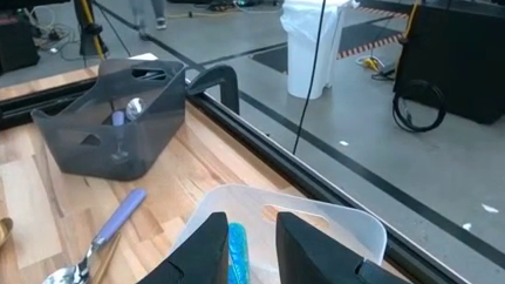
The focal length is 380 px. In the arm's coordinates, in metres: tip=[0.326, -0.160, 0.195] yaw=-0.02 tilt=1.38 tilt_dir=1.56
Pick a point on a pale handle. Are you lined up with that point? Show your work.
Pale handle: at (118, 217)
Going straight down, the gripper lands: below the picture
Offset right in the picture ≈ -0.132 m
Offset up in the picture ≈ 0.228 m
Picture right, in the arm's axes = (cos(yaw), sin(yaw)) = (cos(-0.02), sin(-0.02)) = (1.000, -0.020)
Picture up, in the arm's axes = (-sin(yaw), cos(yaw)) = (0.020, 1.000)
Move = offset right × picture right + offset up × picture up = -0.132 × (1.000, -0.020) + 0.228 × (0.020, 1.000) = (-0.127, 0.231) m
Target = tip + move = (0.326, -0.160) + (-0.127, 0.231) = (0.199, 0.071) m
Length of the move = √((-0.127)² + 0.231²) = 0.264 m
Lined up (within 0.02 m)? 0.264 ≥ 0.02, so no
